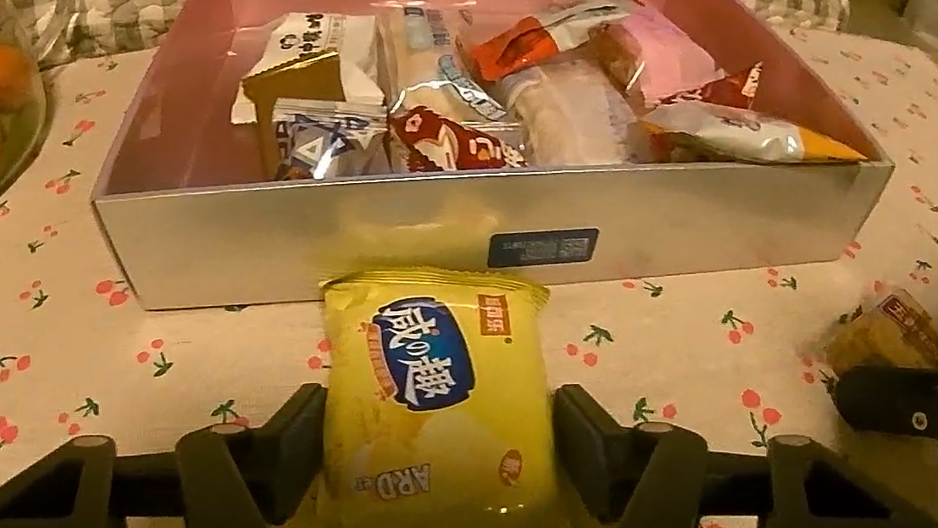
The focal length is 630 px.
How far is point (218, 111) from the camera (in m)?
0.259
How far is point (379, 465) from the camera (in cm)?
13.1
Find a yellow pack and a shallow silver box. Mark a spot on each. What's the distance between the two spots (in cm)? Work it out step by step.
Yellow pack: at (438, 435), depth ≈ 13.7 cm
Shallow silver box: at (198, 232), depth ≈ 16.4 cm
Gap across the image ≈ 8.0 cm
Depth gap = 16.4 − 13.7 = 2.7 cm
Distance = √(gap across the image² + depth gap²) = √(8.0² + 2.7²) = 8.4 cm
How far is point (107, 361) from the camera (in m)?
0.173
